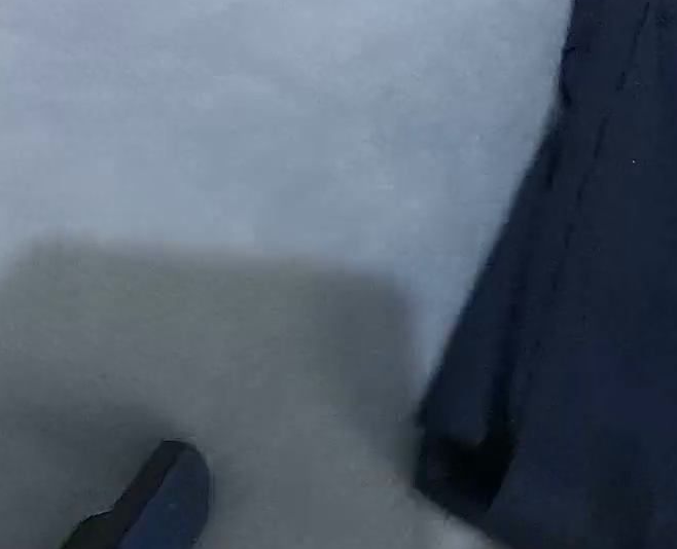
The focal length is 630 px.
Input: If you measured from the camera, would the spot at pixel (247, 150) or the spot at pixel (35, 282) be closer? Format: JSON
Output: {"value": "spot at pixel (35, 282)"}
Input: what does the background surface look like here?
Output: it's a plain, pale blue-grey surface with no clear pattern.
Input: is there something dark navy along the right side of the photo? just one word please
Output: yes
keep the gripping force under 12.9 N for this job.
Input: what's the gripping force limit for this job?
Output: the gripping force should stay under 12.9 N.
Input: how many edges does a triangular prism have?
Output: nine edges
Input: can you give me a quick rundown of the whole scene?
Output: a big dark navy item with what looks like a seam or fold fills the right side, against a plain pale blue-grey background. a soft shadow covers the lower left, and a dark rounded tip, probably a gripper finger, pokes in from the bottom edge.
